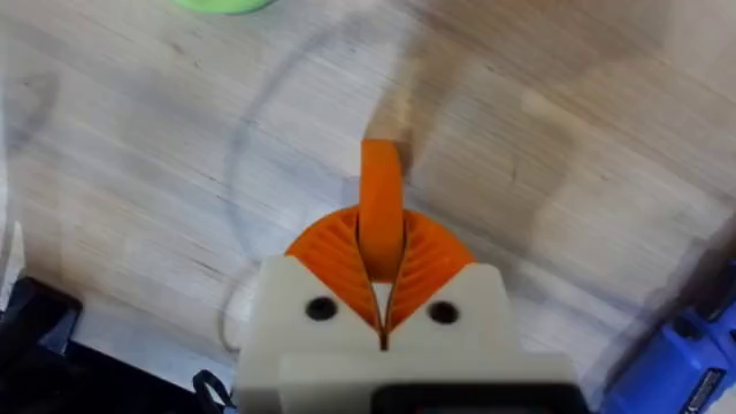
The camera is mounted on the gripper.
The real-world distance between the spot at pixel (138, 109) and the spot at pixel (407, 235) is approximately 0.18 metres.
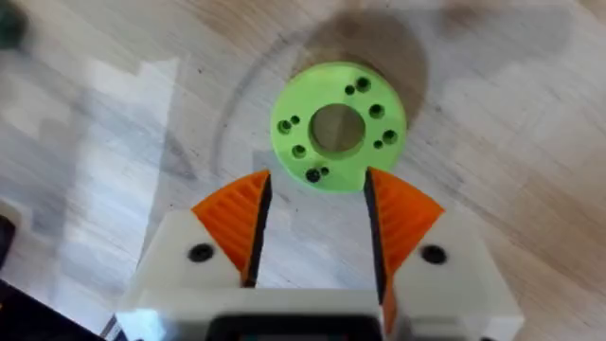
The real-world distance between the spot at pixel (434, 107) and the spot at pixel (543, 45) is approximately 0.07 metres.
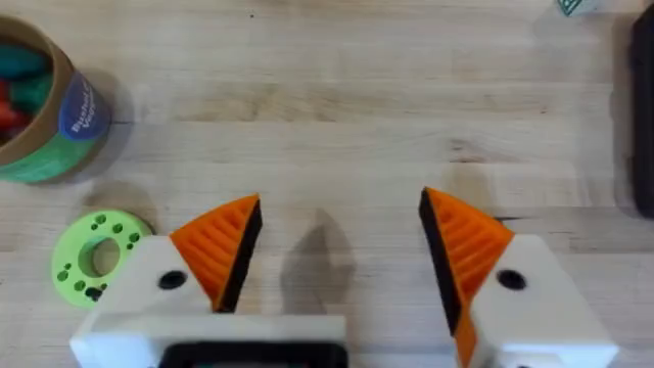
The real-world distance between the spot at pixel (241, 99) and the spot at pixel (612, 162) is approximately 0.39 metres.
